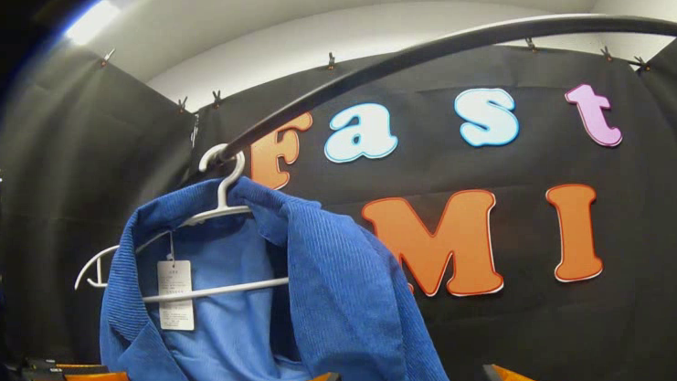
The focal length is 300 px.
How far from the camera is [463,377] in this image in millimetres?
620

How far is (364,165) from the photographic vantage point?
36.17 inches

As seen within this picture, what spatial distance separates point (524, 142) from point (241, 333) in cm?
92.2

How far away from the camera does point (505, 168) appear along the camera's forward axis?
2.523 feet

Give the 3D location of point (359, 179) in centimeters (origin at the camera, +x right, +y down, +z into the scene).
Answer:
(6.3, -3.9, 90.2)

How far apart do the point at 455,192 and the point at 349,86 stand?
0.64m

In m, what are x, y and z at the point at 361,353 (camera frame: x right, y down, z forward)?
(0.016, 0.182, 0.250)

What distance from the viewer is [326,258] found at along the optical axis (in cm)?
28.9

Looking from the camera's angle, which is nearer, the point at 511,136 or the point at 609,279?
the point at 609,279

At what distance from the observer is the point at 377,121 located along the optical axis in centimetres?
96.8

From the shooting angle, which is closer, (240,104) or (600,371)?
(600,371)

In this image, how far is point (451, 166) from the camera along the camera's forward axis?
0.83m

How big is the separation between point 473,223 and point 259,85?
3.286ft

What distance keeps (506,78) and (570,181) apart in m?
0.50

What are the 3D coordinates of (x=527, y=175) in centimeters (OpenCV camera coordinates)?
(54.6, -7.4, 73.7)

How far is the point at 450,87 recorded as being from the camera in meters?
0.95

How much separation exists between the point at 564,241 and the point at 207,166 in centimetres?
86.8

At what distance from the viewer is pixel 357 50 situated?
1256 mm

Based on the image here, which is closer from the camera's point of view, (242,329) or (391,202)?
(242,329)

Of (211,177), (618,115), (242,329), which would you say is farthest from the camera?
(618,115)

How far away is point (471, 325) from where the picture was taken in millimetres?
661

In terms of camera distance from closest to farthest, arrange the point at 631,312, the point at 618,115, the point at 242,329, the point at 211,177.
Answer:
the point at 242,329
the point at 211,177
the point at 631,312
the point at 618,115

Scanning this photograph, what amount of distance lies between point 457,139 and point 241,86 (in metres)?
0.94
